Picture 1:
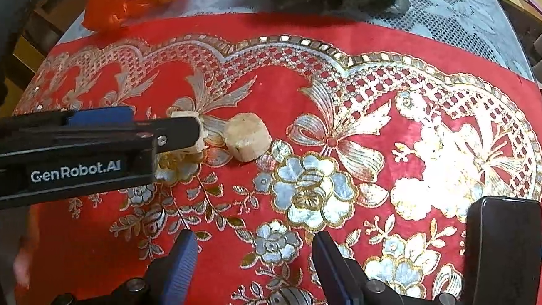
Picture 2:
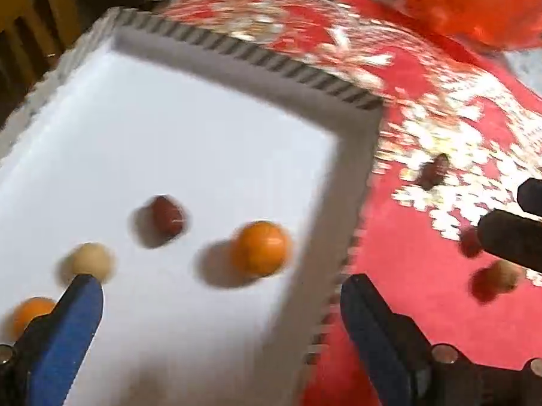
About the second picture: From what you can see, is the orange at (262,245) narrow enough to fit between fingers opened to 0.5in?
no
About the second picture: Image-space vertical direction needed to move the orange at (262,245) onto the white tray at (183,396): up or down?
down
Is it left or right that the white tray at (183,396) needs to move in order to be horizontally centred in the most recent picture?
right
